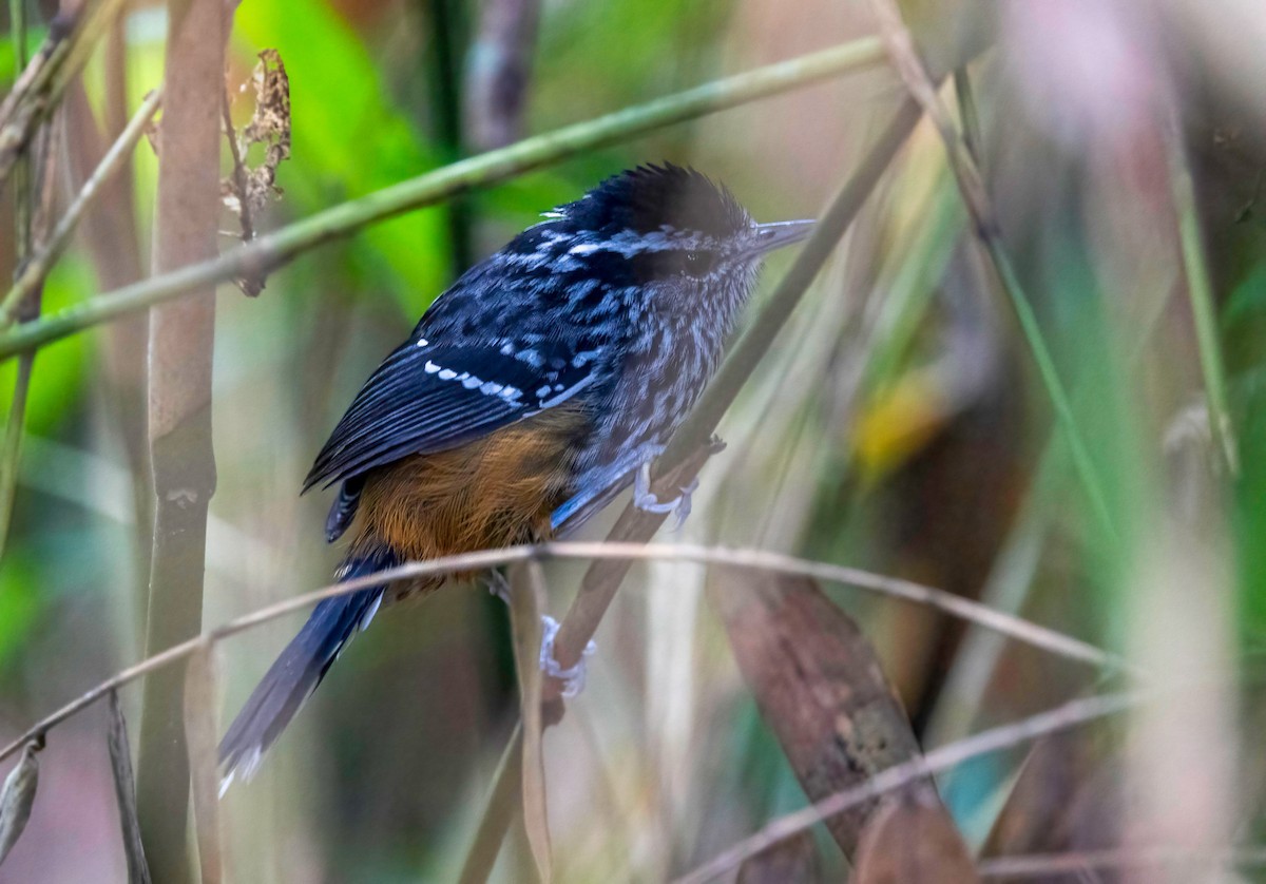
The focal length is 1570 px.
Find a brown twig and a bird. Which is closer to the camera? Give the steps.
Brown twig: at (531, 708), depth ~ 22.6 cm
Bird: at (523, 402), depth ~ 26.0 cm
Comparison: 22.6 < 26.0
Closer to the camera: brown twig
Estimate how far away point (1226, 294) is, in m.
0.224
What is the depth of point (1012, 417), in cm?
24.0
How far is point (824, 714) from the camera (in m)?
0.226
